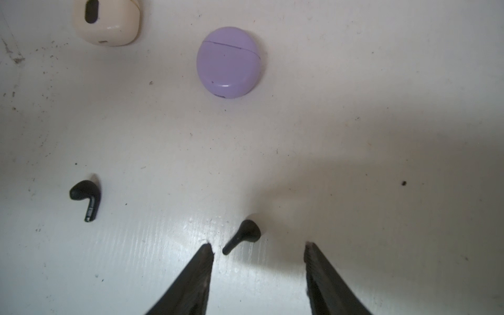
What's the approach distance from the fingertips to the small black earbud near (x=249, y=232)? [centimetres] Reply in plain English.
About 2.8 centimeters, forward only.

My fingers vs the small black earbud near (x=249, y=232): how far apart, left to right? [centimetres] Reply in plain English.
Close to 0.5 centimeters left.

